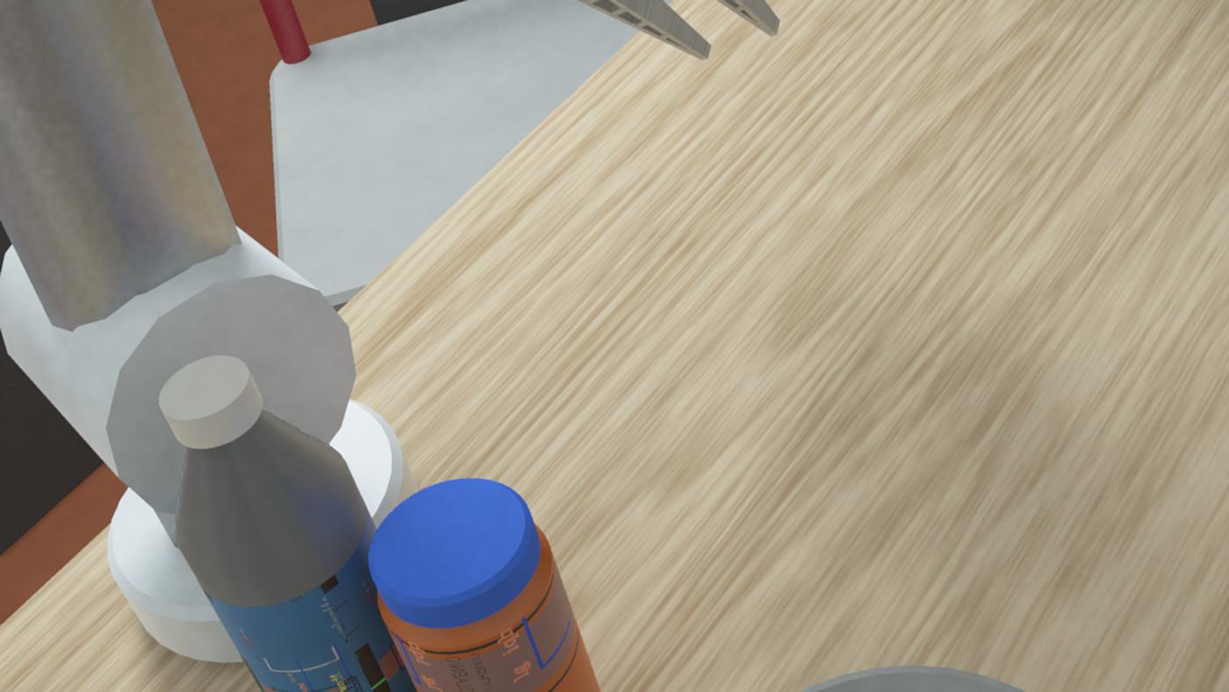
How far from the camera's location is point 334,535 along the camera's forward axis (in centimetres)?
53.2

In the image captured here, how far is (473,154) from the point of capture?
4.367 feet

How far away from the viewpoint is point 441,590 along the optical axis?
510 mm

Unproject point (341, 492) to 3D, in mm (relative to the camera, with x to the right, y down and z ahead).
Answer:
(-92, 49, 537)

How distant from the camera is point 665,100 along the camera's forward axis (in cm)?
91.7

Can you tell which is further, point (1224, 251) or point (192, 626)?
point (1224, 251)

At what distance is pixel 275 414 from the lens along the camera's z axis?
606 mm

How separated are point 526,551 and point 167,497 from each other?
6.11 inches

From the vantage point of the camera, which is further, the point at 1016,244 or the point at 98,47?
the point at 1016,244

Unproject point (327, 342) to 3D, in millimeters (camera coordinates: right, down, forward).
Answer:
(-110, -1, 607)

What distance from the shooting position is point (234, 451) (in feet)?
1.684

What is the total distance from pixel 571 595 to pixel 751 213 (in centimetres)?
25.5

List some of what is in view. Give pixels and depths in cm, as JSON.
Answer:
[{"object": "bottle", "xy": [276, 538], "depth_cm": 52.1}]

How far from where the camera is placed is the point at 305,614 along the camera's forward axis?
53.9 cm

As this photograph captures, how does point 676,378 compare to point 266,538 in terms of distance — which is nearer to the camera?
point 266,538

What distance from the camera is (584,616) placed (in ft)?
2.104

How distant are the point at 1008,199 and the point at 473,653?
397 millimetres

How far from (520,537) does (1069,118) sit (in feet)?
1.449
